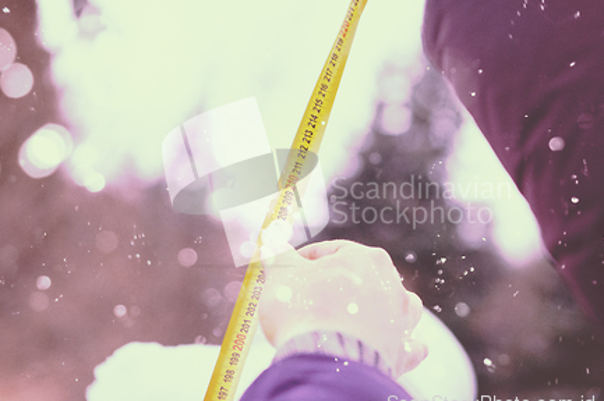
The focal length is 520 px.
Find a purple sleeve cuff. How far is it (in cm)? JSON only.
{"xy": [322, 389], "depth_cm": 30.0}
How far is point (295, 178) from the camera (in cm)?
40.2
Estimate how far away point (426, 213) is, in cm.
41.1
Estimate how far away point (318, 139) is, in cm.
40.8
